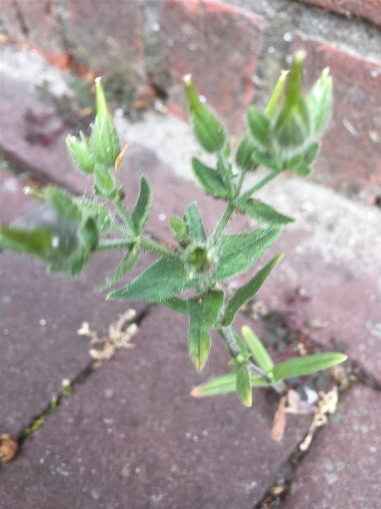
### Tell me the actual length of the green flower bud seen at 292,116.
Approx. 2.5cm

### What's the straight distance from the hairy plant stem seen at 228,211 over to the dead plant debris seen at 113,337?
Approx. 10.0cm

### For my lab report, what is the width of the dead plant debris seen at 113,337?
Approx. 2.0cm

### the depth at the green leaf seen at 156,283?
Approx. 21.0cm

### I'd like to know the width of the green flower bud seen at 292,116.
Approx. 0.8cm

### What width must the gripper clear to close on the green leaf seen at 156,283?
Approx. 1.0cm

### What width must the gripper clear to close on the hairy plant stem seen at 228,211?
Approx. 0.2cm

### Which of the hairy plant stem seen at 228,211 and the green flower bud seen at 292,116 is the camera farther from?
The hairy plant stem

